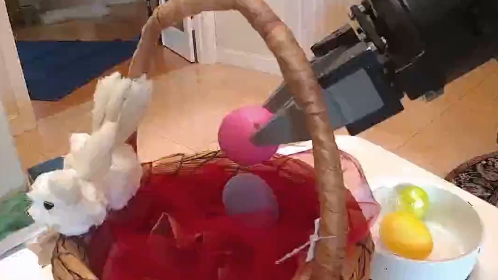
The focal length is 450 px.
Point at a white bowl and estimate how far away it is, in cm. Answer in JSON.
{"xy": [455, 223], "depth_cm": 45.7}
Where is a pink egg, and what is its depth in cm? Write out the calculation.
Pixel: (236, 127)
Endpoints: (241, 107), (252, 164)
Apparent size = sqrt((252 - 241)^2 + (164 - 107)^2) = 58 px
True size ≈ 3.9 cm
Distance from the camera = focal length * true size / apparent size = 450 * 3.9 / 58 = 30.3 cm
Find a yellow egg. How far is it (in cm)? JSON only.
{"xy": [405, 236], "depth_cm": 41.6}
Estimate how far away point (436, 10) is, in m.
0.23
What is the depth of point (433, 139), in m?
2.29
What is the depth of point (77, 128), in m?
2.86
